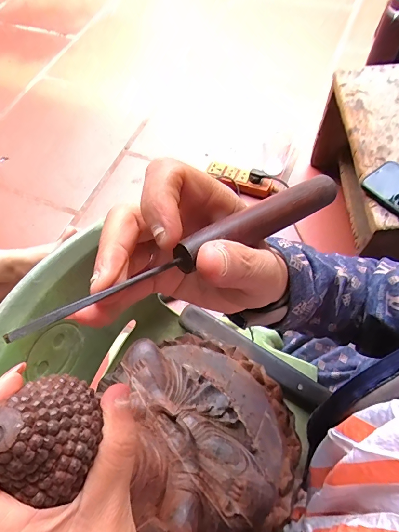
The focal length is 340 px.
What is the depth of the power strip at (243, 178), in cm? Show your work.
Edge pixels: (208, 166), (273, 193)
Real span ≈ 19.6 cm
Apparent span = √((273 − 208)² + (193 − 166)²) = 70 px
Depth = focal length × real span / apparent span = 340 × 19.6 / 70 = 95.2 cm
